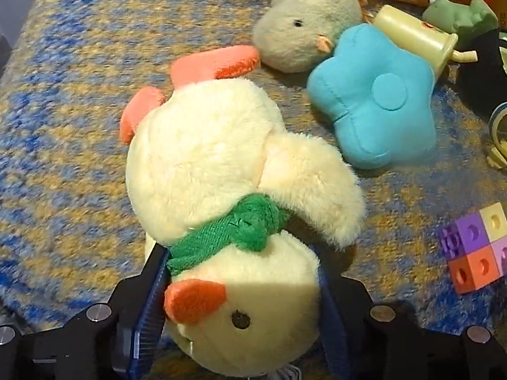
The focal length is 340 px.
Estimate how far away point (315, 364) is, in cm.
12.8
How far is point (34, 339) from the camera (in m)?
0.068
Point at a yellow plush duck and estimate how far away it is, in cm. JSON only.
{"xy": [217, 170], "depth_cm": 10.0}
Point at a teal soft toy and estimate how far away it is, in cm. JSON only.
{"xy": [372, 89], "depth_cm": 15.1}
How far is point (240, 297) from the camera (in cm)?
9.1
